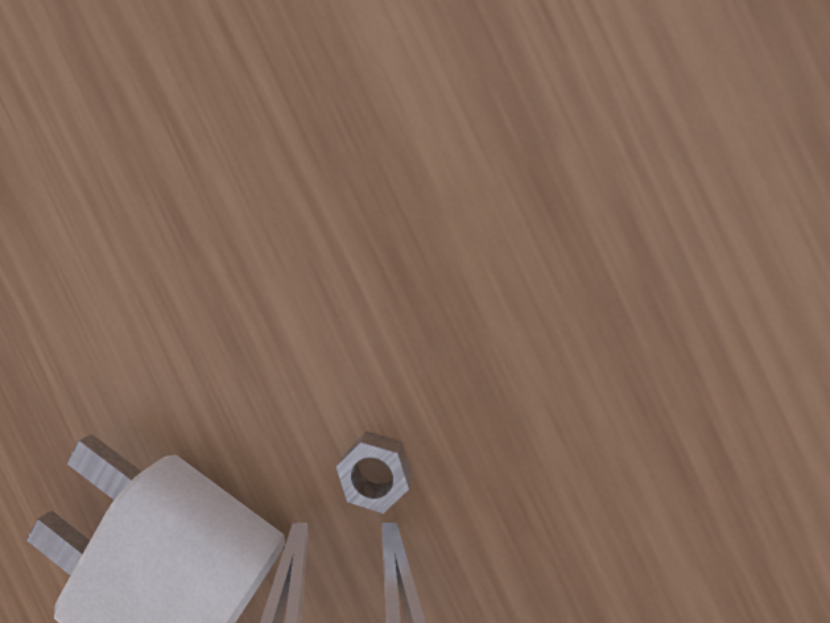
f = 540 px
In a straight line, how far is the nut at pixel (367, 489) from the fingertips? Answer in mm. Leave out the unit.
10
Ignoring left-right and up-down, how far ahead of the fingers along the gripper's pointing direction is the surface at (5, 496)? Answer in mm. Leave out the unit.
20
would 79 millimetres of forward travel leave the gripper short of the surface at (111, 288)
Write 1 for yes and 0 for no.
0
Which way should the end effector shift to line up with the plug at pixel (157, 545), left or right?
left
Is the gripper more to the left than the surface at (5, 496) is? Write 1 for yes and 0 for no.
0
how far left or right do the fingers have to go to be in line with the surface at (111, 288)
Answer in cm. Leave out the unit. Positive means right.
-5.3
